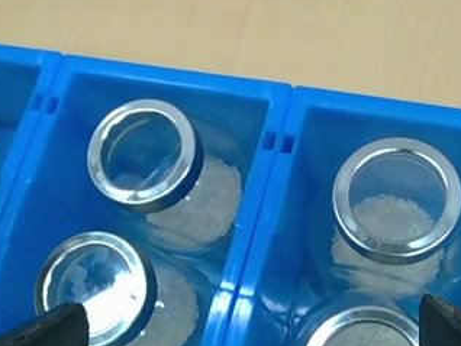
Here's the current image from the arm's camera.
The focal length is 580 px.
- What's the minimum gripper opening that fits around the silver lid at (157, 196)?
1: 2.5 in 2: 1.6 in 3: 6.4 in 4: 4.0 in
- 1
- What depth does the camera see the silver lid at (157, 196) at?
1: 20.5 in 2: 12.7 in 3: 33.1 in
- 2
